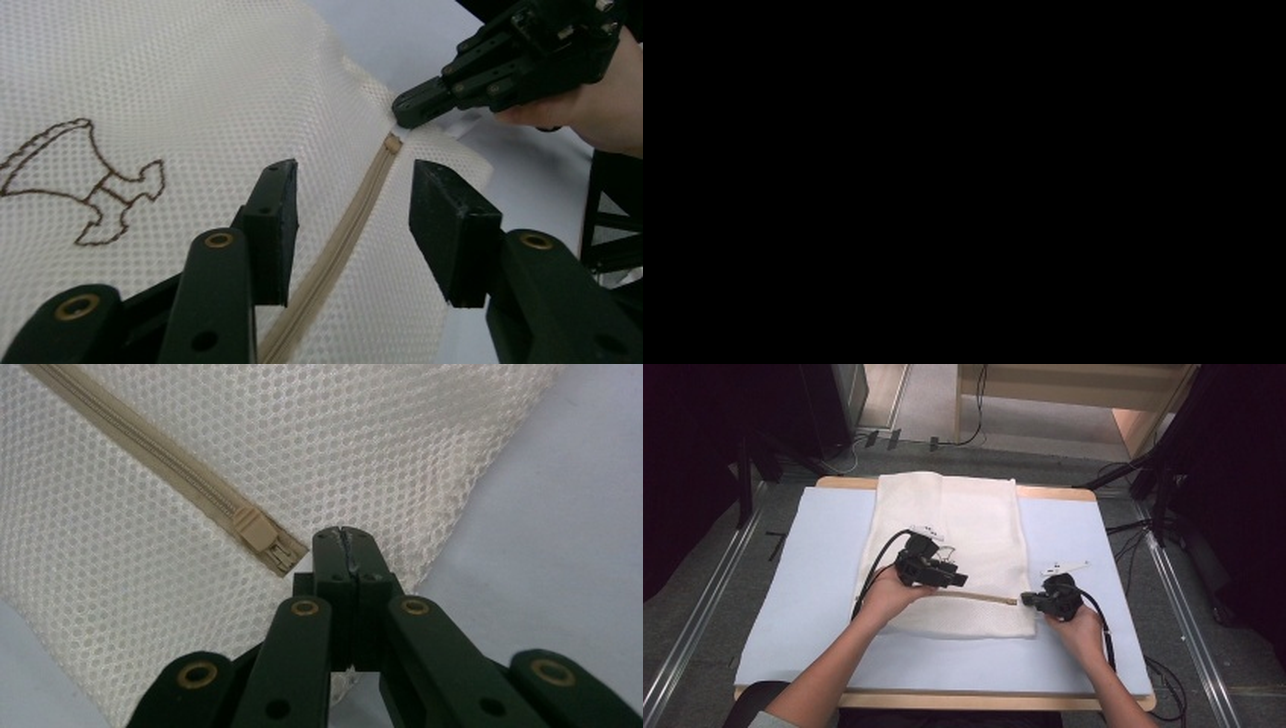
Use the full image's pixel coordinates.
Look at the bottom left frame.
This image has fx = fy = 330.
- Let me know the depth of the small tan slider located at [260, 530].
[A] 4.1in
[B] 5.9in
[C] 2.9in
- [A] 4.1in
